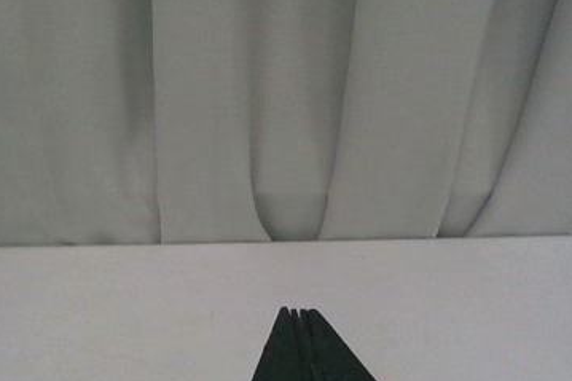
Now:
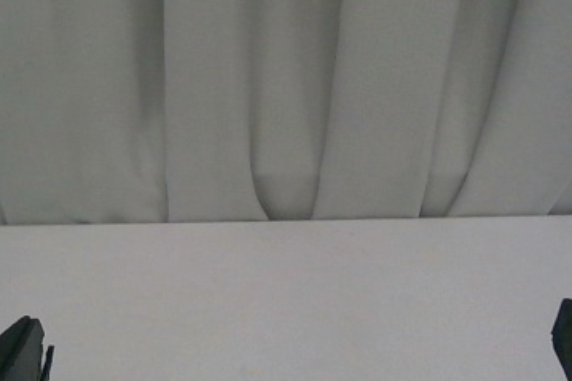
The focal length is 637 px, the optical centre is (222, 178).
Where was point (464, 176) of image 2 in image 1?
[488, 194]
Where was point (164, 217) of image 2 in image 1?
[156, 238]
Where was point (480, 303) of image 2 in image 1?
[508, 341]
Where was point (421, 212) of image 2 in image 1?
[439, 233]
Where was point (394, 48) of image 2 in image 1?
[415, 56]
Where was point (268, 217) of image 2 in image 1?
[271, 238]
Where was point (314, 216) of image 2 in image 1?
[322, 236]
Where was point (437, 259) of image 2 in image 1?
[458, 287]
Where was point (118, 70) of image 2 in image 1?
[101, 81]
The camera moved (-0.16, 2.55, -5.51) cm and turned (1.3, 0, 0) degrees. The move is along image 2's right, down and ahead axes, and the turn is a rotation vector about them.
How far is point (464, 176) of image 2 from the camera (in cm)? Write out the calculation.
Same point in image 1: (488, 194)
Lens distortion: small
Without the rotation = (488, 194) rotated by (-1.3, 0, 0) degrees = (488, 208)
Disparity in y = 208 - 176 = 32 px
Pixels from centre = 208 - 178 = 30 px
Depth = (focal length * move down - pixels from centre * move ahead) / disparity = (637 * 2.55 - 30 * (-5.51)) / 32 = (1624.35 - (-165.3)) / 32 = 1789.65 / 32 = 55.9 cm
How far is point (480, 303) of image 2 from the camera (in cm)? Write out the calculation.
Same point in image 1: (508, 341)
Lens distortion: small
Without the rotation = (508, 341) rotated by (-1.3, 0, 0) degrees = (510, 356)
Disparity in y = 356 - 303 = 53 px
Pixels from centre = 356 - 178 = 178 px
Depth = (focal length * move down - pixels from centre * move ahead) / disparity = (637 * 2.55 - 178 * (-5.51)) / 53 = (1624.35 - (-980.78)) / 53 = 2605.13 / 53 = 49.2 cm
